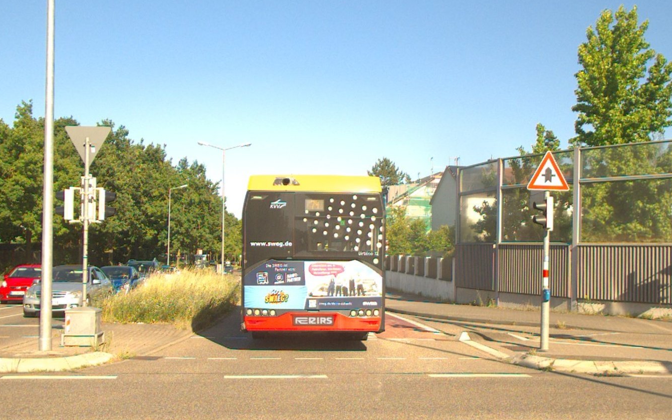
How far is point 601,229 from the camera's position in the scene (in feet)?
94.2

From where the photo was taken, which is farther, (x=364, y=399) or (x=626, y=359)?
(x=626, y=359)

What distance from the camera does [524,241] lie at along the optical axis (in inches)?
1171

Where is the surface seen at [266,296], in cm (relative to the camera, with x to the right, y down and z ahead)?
(-118, 140, 1366)

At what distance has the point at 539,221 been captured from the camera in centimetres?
2946

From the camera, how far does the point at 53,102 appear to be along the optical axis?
12.4 m

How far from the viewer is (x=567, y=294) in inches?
1084

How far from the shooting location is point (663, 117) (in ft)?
97.2

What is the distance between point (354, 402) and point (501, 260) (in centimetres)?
2230

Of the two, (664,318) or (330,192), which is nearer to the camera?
(330,192)

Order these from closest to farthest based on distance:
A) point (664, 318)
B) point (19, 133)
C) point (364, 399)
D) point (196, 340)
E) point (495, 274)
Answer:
point (364, 399), point (196, 340), point (664, 318), point (495, 274), point (19, 133)

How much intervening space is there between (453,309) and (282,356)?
1845 centimetres

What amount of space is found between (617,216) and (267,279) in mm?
20088

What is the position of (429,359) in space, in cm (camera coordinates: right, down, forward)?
(163, 247, 1393)

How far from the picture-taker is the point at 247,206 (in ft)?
45.3

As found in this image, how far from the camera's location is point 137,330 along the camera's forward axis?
1831 cm

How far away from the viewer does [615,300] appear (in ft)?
86.0

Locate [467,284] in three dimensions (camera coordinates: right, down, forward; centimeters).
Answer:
(546, 296, 3336)

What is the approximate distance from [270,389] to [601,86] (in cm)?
2176

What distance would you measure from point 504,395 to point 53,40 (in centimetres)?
839

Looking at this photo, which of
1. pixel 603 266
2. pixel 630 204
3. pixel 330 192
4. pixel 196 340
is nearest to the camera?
pixel 330 192

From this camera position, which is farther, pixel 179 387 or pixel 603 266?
pixel 603 266

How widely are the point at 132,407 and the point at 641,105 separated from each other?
25.6 meters
